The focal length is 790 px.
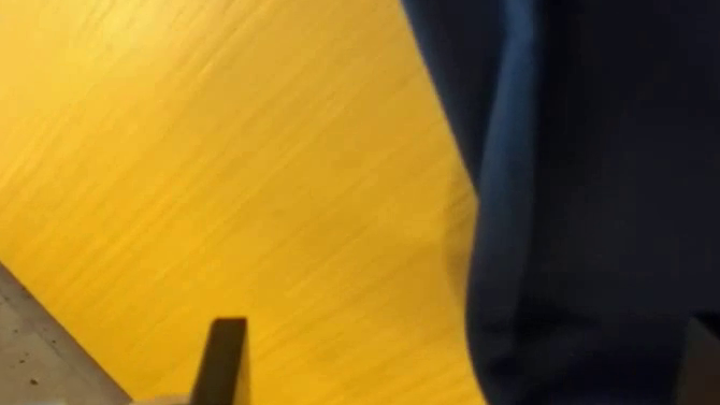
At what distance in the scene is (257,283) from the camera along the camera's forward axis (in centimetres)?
28.3

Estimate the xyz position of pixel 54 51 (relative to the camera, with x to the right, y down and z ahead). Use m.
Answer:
(-0.105, -0.052, 0.272)

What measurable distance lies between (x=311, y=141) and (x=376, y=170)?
0.02 m

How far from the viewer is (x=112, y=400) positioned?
338 millimetres

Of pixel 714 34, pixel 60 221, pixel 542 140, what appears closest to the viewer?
pixel 714 34

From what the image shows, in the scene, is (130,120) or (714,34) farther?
(130,120)

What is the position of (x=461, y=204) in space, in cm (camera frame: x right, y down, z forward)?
(3.0, 0.1, 24.0)

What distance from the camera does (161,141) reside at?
0.891ft

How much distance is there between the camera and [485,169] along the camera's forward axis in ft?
0.72

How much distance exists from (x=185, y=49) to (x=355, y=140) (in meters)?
0.06

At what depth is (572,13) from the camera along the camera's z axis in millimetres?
198

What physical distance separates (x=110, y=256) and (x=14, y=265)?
55 millimetres

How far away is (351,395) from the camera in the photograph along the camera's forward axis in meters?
0.29

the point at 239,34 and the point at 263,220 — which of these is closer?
the point at 239,34

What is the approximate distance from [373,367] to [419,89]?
106mm

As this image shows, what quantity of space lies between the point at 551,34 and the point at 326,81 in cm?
6.9

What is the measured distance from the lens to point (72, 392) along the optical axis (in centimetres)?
33.0

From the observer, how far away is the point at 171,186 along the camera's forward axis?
278mm

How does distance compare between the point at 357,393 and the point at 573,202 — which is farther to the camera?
the point at 357,393

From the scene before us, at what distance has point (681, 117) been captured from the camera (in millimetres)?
199

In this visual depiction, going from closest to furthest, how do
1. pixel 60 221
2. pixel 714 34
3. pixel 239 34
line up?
pixel 714 34
pixel 239 34
pixel 60 221

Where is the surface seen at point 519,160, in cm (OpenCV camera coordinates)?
(4.2, -1.1, 21.3)

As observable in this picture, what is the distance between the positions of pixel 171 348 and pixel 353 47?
153 millimetres
